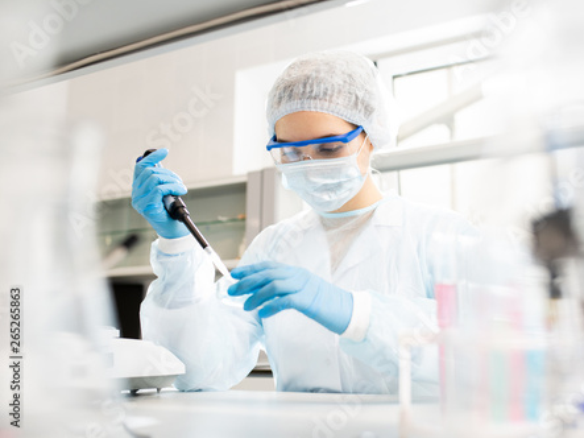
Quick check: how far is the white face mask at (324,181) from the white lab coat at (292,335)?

0.29 m

